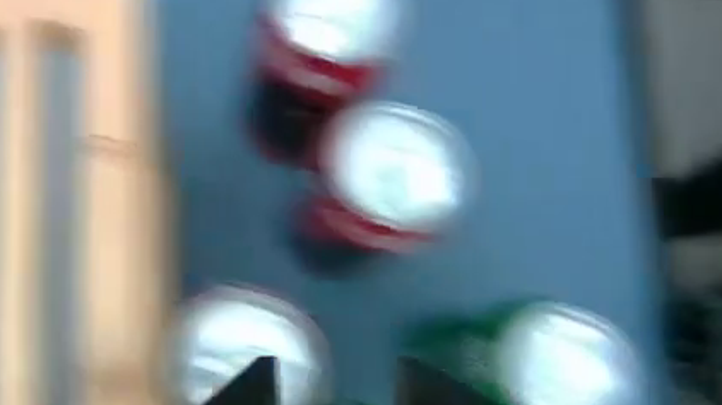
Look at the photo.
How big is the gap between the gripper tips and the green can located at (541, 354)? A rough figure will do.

Around 150 mm, I'd say.

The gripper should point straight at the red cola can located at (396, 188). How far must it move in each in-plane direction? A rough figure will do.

I'd say 35 mm to the right and 15 mm up.

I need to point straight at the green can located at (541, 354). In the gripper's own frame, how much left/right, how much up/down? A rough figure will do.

The alignment correction needed for the green can located at (541, 354) in the gripper frame is 94 mm to the right and 48 mm down.

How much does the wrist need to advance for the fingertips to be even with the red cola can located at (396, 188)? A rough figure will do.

133 mm or so.

